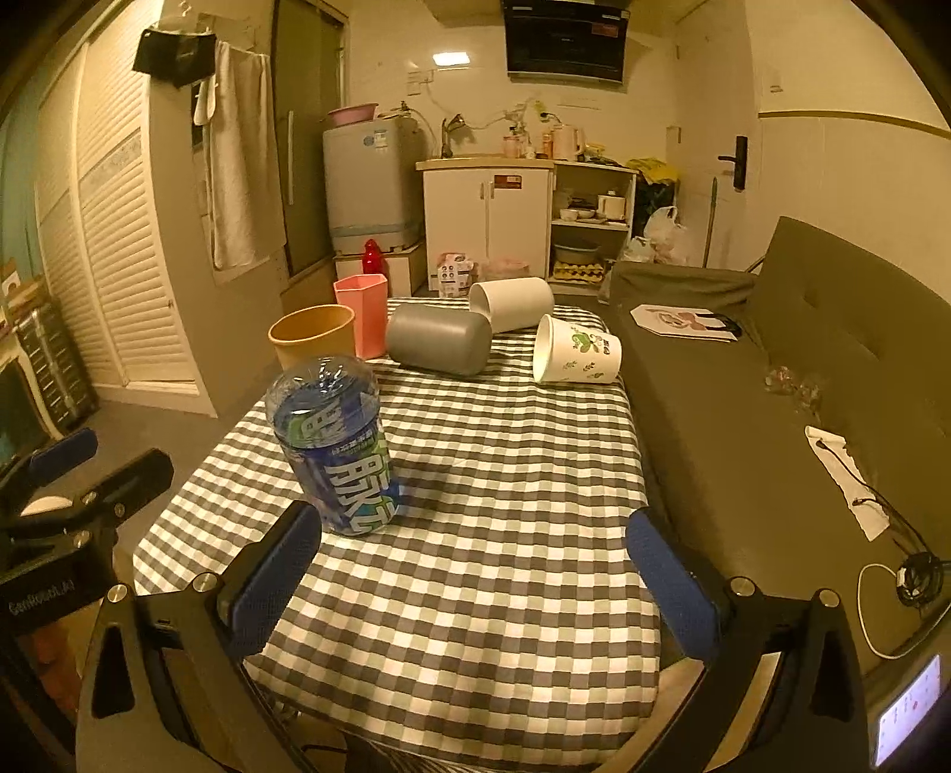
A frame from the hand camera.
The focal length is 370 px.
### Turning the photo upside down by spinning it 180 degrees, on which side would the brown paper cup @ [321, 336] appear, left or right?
right

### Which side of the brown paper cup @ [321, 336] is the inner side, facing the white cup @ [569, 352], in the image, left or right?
right

